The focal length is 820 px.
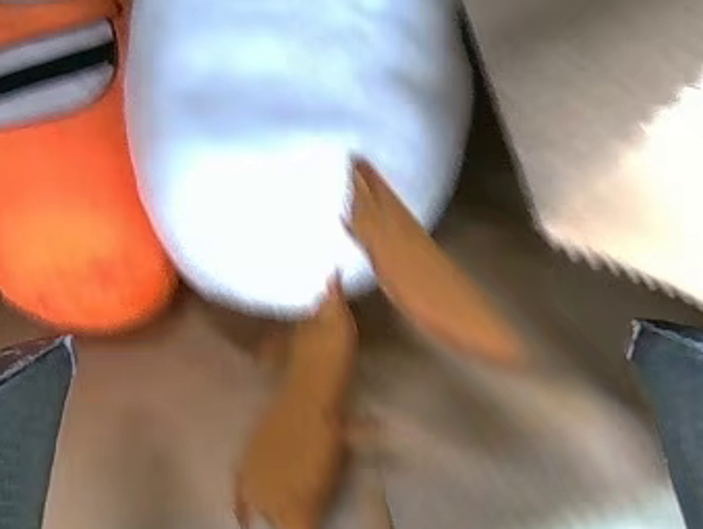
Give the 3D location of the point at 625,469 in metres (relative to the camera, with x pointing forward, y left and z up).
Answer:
(0.119, -0.039, -0.029)

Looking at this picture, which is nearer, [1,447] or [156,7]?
[1,447]

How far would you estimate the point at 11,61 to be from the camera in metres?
0.147

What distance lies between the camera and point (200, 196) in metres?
0.119

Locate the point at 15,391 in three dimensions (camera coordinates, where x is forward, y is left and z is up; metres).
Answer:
(0.081, 0.035, -0.013)

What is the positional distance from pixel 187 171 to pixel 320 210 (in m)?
0.021

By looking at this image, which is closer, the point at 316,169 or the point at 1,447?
the point at 1,447

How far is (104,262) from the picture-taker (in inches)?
5.35

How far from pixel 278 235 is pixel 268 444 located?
3.2 cm

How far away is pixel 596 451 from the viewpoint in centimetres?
11.9

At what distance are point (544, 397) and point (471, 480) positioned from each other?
1.6 centimetres

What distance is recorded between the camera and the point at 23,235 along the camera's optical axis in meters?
0.135

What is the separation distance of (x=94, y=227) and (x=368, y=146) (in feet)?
0.167

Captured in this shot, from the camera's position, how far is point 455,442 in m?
0.125

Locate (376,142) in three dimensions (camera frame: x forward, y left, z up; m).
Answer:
(0.116, -0.003, 0.017)

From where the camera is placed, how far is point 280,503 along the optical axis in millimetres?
119

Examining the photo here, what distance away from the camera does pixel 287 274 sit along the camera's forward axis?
12.1cm

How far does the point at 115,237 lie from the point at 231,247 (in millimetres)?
28

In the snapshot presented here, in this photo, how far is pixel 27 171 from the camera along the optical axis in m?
0.137

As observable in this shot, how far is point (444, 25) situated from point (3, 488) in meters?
0.092
